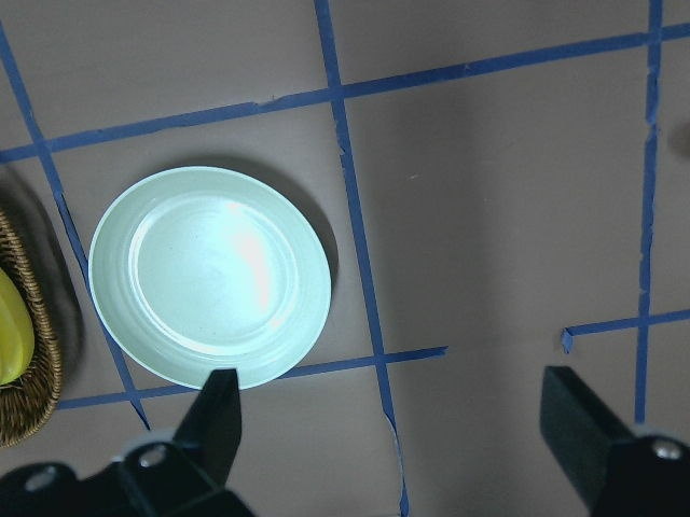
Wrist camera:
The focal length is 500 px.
> Compute the depth of pixel (72, 16) in camera coordinates.
Around 364 millimeters
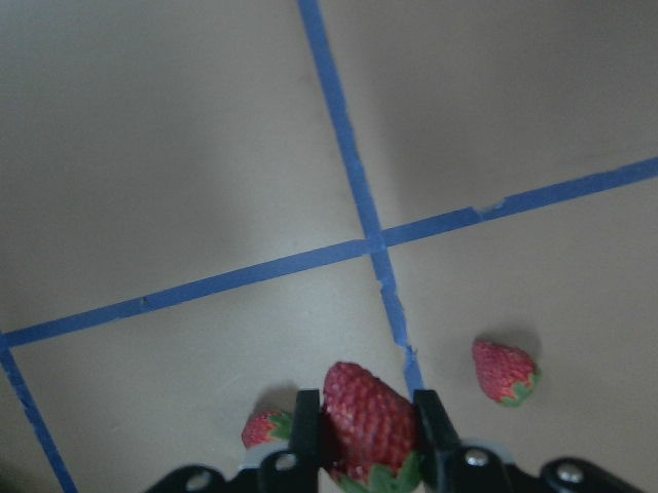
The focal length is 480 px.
> Compute the depth of pixel (313, 214) in camera coordinates.
Around 254 millimeters
